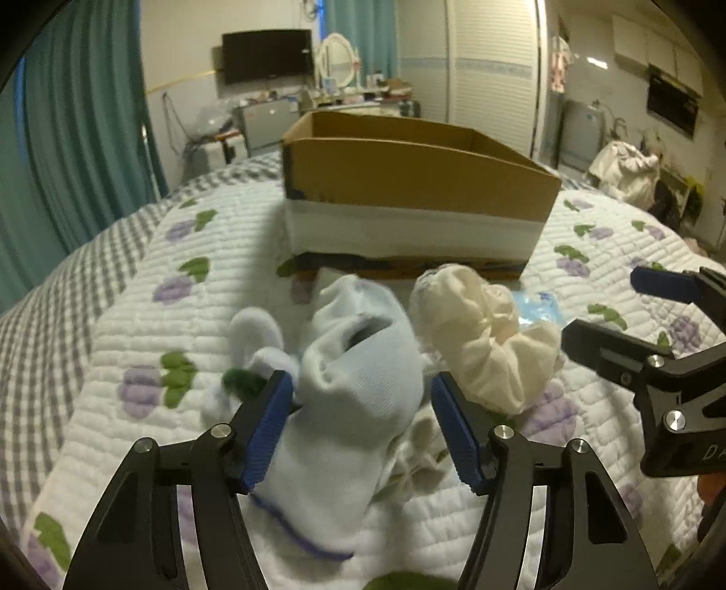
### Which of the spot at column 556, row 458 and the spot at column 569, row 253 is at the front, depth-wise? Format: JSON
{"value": "spot at column 556, row 458"}

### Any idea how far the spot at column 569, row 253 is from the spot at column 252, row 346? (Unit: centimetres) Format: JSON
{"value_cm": 33.2}

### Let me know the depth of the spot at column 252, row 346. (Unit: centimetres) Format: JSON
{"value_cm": 13.7}

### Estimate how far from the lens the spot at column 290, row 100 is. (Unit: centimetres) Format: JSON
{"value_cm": 139.4}

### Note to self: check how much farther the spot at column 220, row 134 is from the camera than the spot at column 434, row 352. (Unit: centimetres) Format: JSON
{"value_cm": 110.8}

